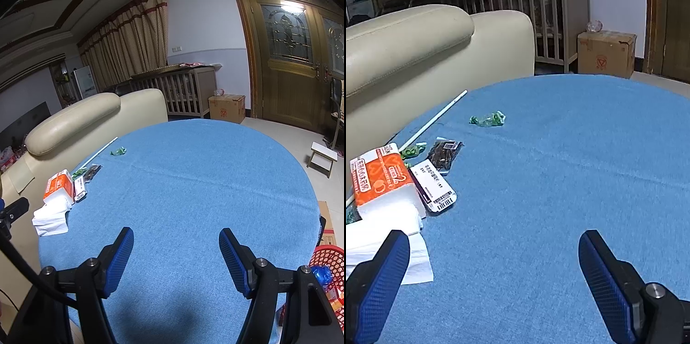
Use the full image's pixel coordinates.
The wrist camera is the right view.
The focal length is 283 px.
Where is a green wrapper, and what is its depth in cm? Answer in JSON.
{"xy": [488, 119], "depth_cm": 59.2}
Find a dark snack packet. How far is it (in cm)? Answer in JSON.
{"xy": [445, 152], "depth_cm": 50.7}
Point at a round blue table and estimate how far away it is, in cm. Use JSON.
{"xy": [607, 195], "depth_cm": 39.1}
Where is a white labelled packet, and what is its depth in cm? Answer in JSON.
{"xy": [434, 189], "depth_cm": 41.8}
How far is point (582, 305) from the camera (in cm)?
26.7
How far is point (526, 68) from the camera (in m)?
1.000
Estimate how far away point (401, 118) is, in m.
0.619
